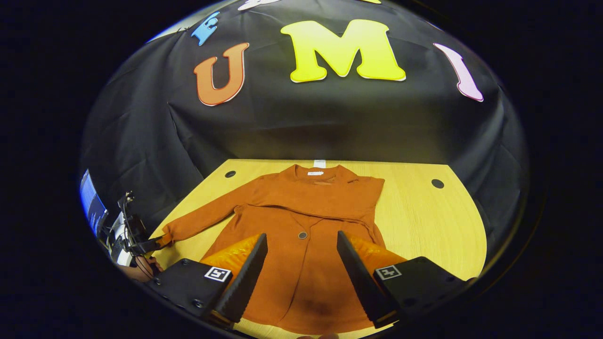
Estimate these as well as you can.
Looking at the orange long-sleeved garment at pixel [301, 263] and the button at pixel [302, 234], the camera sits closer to the orange long-sleeved garment.
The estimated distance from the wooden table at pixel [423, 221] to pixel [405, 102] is 400mm.
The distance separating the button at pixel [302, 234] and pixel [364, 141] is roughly 407mm.
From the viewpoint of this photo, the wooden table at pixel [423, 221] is 291mm away.
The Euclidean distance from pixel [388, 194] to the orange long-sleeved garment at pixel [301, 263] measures 336mm.
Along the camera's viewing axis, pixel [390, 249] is 258mm out.
